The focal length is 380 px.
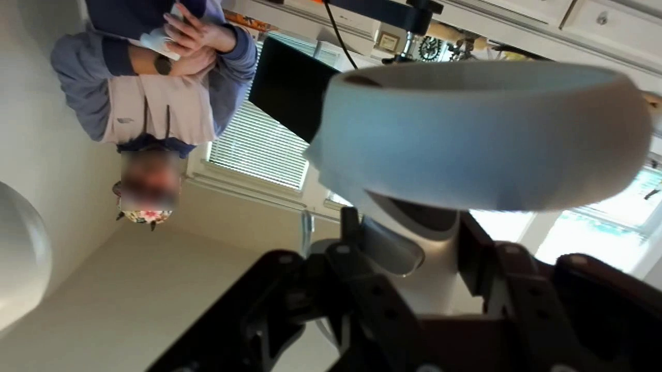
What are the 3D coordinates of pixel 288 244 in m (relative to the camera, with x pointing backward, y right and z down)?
(-2.243, -0.268, 0.336)

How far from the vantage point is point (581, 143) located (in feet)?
0.306

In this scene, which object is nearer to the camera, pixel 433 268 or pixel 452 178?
pixel 452 178

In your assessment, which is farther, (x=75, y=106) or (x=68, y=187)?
(x=68, y=187)

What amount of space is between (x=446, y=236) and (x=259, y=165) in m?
2.002

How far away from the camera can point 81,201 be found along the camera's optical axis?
164.2cm

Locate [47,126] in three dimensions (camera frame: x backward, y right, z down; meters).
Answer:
(-1.312, -0.987, -0.211)

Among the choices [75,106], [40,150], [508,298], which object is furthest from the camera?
[40,150]

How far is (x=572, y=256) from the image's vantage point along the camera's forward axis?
118 mm

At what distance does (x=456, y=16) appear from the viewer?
141.3 cm

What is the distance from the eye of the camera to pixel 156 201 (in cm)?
106.7

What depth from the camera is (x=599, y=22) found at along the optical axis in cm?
134.2

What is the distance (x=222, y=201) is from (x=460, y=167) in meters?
2.160

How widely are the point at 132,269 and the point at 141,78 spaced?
1.240 m

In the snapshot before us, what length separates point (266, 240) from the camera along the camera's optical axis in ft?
7.336

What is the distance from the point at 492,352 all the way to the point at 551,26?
5.419 ft

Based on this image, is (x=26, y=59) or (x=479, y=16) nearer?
(x=26, y=59)

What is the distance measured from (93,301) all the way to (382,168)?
1.947m

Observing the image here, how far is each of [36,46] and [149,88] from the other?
1.676 feet

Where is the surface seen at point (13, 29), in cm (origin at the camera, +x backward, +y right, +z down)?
(-108.4, -91.2, -45.2)

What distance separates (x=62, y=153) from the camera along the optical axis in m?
1.430

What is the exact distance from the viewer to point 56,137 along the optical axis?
136.9cm

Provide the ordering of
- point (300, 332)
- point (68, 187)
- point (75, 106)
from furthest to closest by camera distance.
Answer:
point (68, 187)
point (75, 106)
point (300, 332)
